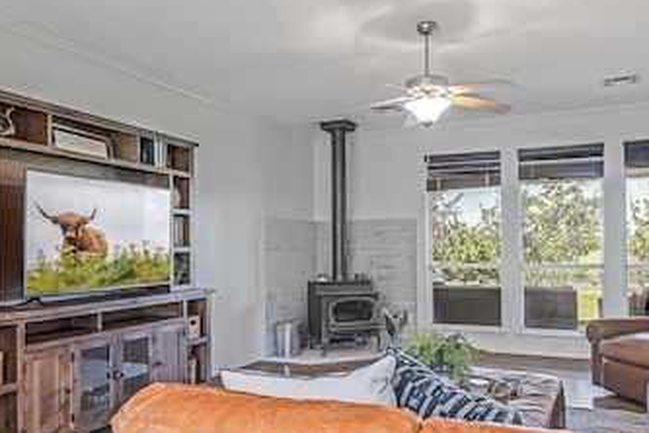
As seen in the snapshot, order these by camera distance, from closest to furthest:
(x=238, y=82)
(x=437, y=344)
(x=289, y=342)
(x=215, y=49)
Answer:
(x=437, y=344) → (x=215, y=49) → (x=238, y=82) → (x=289, y=342)

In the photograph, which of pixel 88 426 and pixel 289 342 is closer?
pixel 88 426

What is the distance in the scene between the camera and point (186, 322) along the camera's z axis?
436 cm

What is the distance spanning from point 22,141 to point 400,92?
10.8 feet

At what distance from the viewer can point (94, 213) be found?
3902mm

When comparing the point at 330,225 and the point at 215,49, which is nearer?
the point at 215,49

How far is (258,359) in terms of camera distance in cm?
602

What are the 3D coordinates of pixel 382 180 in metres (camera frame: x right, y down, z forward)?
(0.72, -0.42, 7.24)

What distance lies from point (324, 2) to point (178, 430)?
2.72m

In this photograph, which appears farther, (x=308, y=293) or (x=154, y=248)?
(x=308, y=293)

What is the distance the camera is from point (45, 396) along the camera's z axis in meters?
3.28

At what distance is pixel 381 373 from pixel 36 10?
3.12m

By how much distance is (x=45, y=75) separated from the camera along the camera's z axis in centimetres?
402

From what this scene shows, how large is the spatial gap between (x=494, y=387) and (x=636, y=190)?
13.3ft

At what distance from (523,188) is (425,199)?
3.64 ft

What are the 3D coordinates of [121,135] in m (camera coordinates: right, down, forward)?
(-1.46, -0.57, 4.38)

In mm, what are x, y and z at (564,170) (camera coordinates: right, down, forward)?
(2568, -479, 6339)

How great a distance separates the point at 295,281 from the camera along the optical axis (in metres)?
6.86

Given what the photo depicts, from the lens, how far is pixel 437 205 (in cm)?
701

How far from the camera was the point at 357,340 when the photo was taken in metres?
6.73

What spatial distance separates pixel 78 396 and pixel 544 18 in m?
3.60

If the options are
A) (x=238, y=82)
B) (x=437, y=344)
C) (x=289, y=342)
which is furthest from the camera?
(x=289, y=342)

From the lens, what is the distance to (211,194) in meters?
5.60
